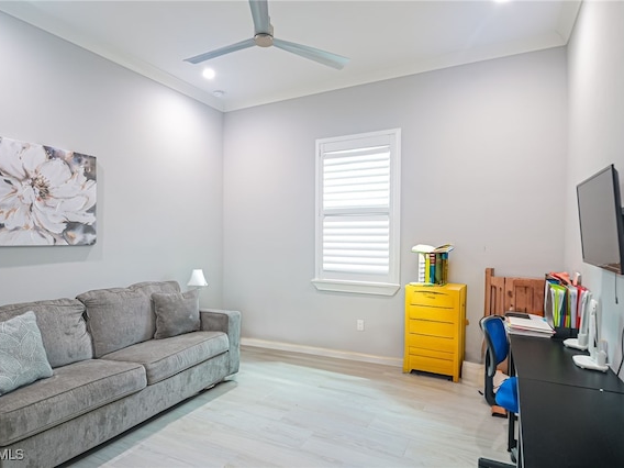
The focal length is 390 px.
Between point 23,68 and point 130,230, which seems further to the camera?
point 130,230

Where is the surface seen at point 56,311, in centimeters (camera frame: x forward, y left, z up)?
(290, 192, -58)

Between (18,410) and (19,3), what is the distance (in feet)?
9.42

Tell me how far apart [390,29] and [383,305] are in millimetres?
2679

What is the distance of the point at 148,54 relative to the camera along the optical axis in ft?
12.5

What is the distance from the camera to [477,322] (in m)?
3.87

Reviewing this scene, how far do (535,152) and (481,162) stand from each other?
45 centimetres

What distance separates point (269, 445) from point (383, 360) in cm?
194

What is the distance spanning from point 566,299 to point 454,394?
4.26ft

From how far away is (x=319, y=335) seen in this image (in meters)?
4.63

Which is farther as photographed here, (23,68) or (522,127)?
(522,127)

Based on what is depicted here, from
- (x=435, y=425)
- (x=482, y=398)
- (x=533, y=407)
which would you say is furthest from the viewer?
(x=482, y=398)

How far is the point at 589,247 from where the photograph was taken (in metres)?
2.20

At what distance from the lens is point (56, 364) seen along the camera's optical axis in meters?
2.72

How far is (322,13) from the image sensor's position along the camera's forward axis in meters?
3.13

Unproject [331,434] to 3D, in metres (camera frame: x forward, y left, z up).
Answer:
(2.75, -0.13, -1.40)

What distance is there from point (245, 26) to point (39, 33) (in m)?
1.65

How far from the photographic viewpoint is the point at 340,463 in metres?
2.41

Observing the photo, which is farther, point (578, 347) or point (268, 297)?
point (268, 297)

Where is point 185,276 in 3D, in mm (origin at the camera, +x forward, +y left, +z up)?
(4592, 1493, -497)

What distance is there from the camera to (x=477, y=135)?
3882 mm

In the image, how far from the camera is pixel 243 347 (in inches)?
193

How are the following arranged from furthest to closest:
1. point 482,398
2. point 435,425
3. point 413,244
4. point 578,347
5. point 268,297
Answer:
point 268,297
point 413,244
point 482,398
point 435,425
point 578,347
